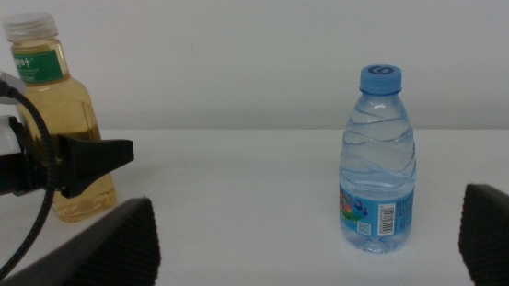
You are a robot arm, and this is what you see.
**Question:** How far the fingers are from the bottle at [377, 156]? Answer in inches. Tell me briefly.
**Answer:** Distance from the fingertips to the bottle at [377, 156]: 8.8 inches.

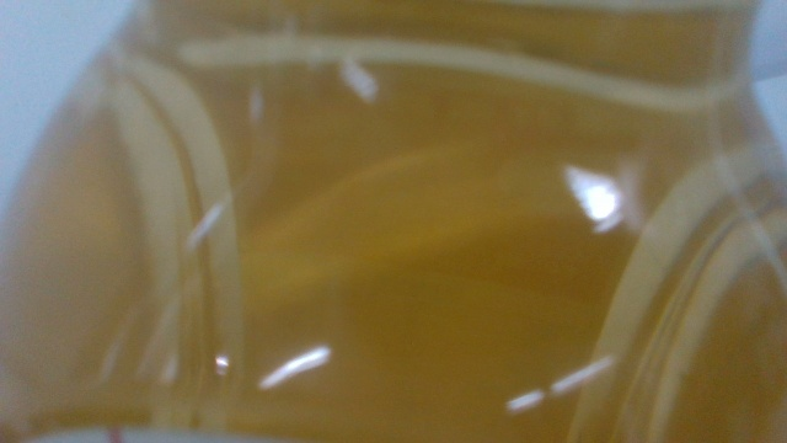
**Question:** How far the fingers are from the bottle? Answer in inches. Tell me briefly.
**Answer:** Distance from the fingertips to the bottle: 7.0 inches.

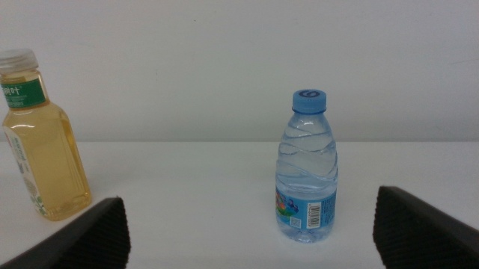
**Question:** How far the fingers are from the bottle at [307, 164]? Answer in inches. Tell me briefly.
**Answer:** Distance from the fingertips to the bottle at [307, 164]: 8.8 inches.

